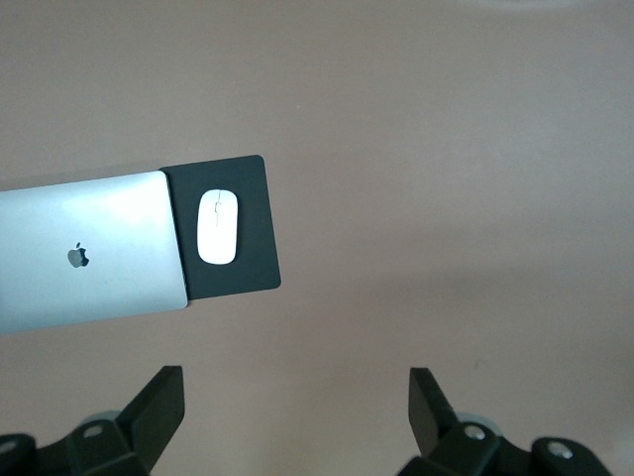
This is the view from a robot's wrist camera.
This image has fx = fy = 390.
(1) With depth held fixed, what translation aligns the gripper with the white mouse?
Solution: Left: 141 millimetres, up: 83 millimetres
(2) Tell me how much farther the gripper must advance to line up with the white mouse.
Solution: Around 418 millimetres
